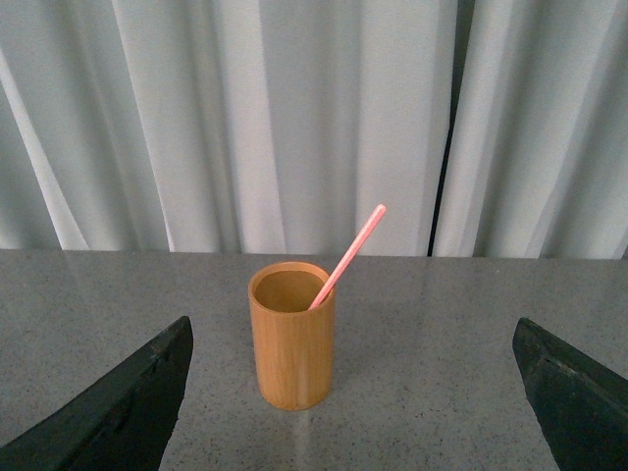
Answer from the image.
the holder at (291,337) real width ... 74 mm.
point-to-point distance the chopstick at (348,255)–the holder at (291,337) ... 85 mm.
the holder at (291,337) estimated length ... 147 mm.
